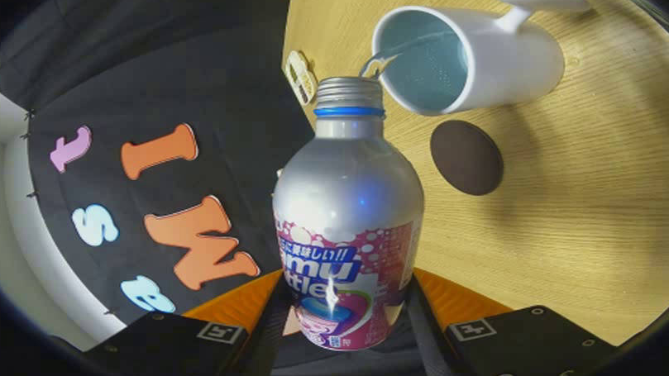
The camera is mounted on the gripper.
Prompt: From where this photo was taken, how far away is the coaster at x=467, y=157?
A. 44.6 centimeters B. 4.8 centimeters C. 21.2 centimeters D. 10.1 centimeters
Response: C

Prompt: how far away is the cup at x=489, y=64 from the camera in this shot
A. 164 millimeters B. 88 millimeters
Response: B

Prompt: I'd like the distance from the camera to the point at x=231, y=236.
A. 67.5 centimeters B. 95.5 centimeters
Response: A

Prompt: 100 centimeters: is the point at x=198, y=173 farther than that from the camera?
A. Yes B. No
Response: B

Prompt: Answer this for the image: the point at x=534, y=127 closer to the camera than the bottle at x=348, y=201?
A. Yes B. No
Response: B

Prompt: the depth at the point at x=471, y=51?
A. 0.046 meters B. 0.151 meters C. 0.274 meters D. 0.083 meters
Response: D

